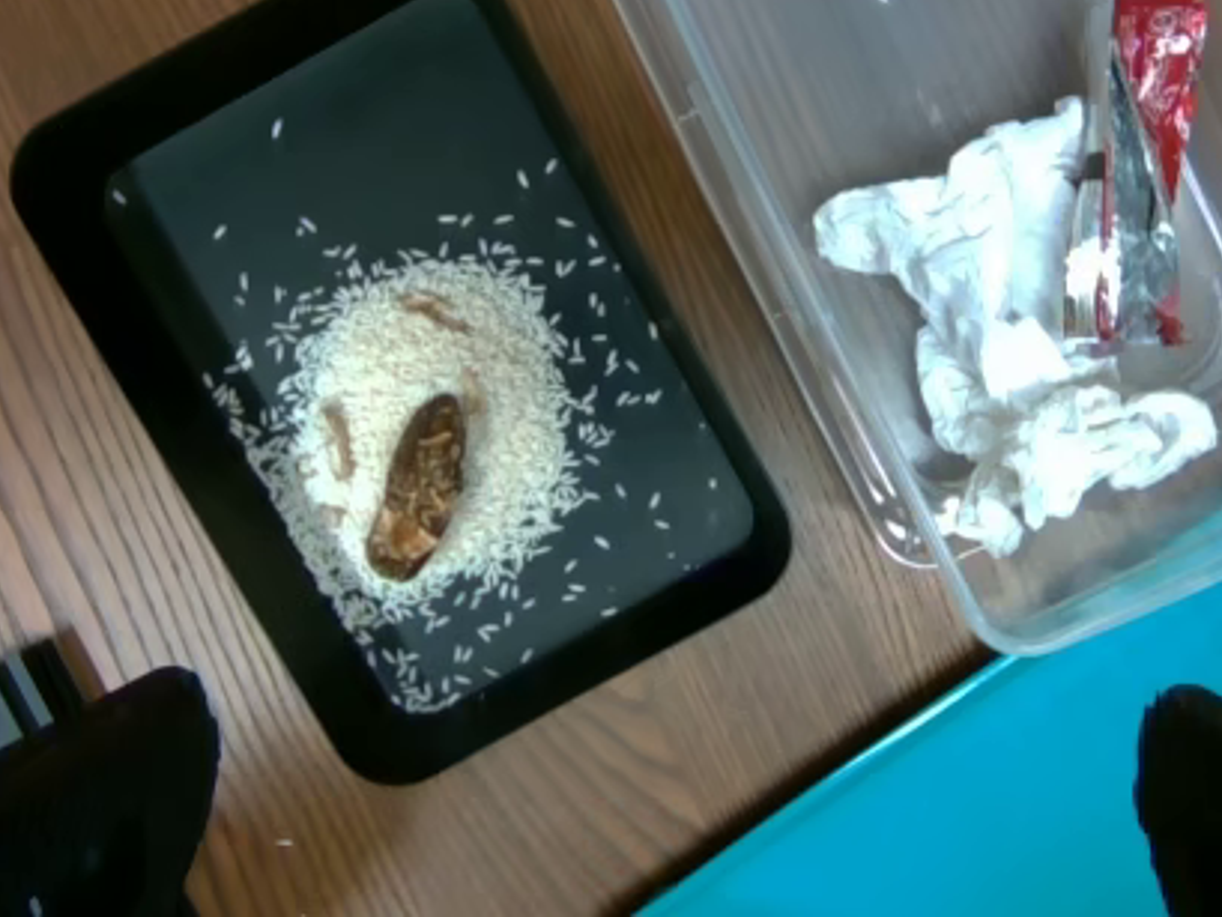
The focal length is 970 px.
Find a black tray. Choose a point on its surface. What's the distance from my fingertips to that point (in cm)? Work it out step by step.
Where the fingertips would meet: at (671, 726), depth ~ 9.5 cm
Black tray: at (374, 61), depth ~ 36.8 cm
Ahead = object depth - fingertip depth = 36.8 - 9.5 = 27.3 cm
Right of the fingertips ~ -11.6 cm
Down from the fingertips ~ -15.6 cm
Distance = sqrt(ahead**2 + right**2 + down**2) = sqrt(27.3**2 + (-11.6)**2 + (-15.6)**2) = 33.5 cm
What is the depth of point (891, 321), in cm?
38.1
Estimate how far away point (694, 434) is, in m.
0.386
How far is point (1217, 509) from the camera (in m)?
0.386
